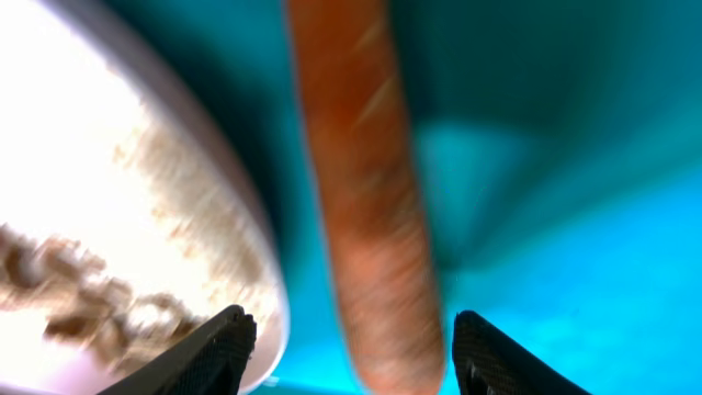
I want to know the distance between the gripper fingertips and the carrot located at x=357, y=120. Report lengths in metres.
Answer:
0.055 metres
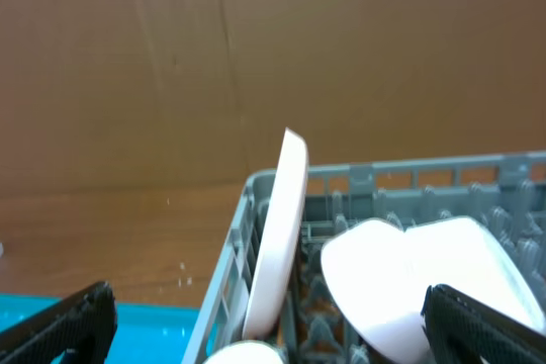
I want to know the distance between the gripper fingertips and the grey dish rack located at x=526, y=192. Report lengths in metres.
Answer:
0.441 metres
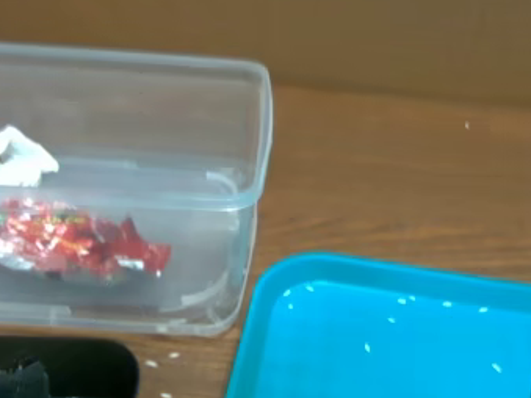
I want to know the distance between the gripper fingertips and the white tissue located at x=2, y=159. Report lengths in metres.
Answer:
0.379 metres
